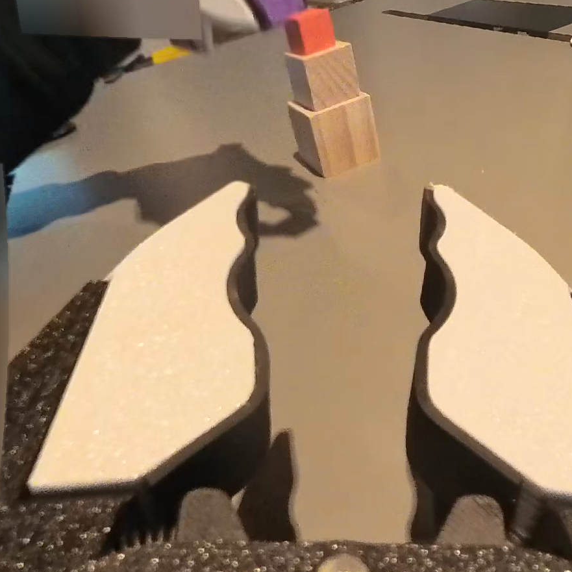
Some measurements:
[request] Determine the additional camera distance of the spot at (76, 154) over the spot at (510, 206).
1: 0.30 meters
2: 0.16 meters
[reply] 1
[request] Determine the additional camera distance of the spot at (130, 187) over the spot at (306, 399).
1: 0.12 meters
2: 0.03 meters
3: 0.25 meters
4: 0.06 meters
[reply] 3
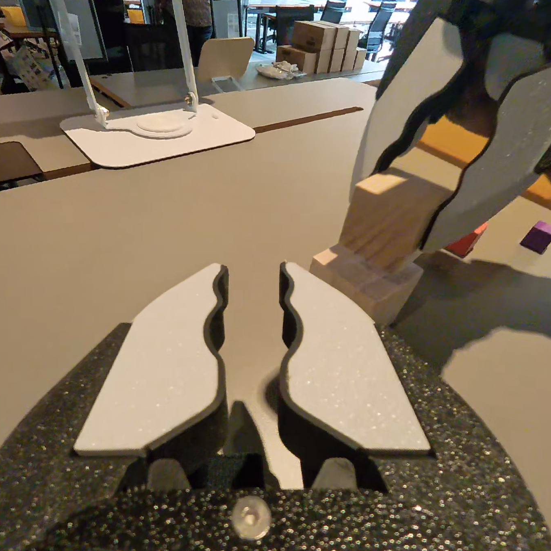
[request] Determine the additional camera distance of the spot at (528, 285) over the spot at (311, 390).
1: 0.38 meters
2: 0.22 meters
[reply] 2
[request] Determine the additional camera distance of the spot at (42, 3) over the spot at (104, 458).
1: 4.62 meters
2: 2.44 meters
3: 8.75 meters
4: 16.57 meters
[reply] 2
